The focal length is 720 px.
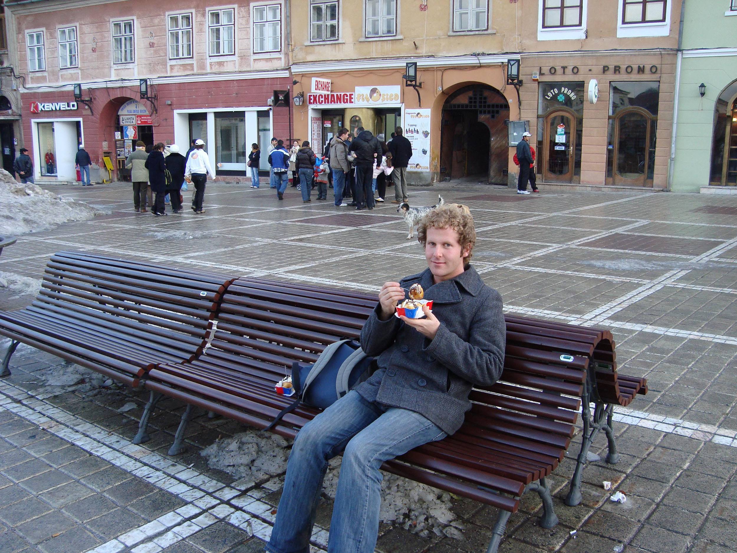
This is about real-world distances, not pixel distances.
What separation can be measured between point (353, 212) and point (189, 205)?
17.4 feet

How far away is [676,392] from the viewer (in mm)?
4902

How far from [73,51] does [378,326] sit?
33.8 m

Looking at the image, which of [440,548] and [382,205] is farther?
[382,205]

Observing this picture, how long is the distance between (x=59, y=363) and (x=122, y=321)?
40.4 inches

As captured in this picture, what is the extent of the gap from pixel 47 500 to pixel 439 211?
2.41 metres

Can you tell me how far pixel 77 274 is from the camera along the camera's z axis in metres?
5.65

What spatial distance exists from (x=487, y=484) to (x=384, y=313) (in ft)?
2.76

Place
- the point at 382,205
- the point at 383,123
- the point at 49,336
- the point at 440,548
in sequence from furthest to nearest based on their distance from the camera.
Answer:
the point at 383,123 → the point at 382,205 → the point at 49,336 → the point at 440,548

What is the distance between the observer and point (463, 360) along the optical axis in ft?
9.83

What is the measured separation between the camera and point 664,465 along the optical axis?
3.86 metres

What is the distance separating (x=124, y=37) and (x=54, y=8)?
187 inches

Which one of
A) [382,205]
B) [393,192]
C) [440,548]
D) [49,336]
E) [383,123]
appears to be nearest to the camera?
[440,548]

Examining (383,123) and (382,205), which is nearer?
(382,205)

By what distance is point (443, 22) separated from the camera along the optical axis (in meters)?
23.7

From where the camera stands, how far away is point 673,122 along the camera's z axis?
2083cm

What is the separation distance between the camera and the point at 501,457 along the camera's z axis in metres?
2.92

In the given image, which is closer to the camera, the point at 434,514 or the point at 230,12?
the point at 434,514

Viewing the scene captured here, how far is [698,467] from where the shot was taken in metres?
3.82

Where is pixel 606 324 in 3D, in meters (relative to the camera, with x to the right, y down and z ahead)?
(2.21, 0.45, 6.65)

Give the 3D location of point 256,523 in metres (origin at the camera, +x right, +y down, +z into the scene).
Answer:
(-0.52, 1.16, 3.36)

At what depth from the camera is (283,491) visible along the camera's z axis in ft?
9.77

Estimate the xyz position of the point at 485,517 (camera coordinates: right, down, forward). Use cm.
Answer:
(55, 114, 338)
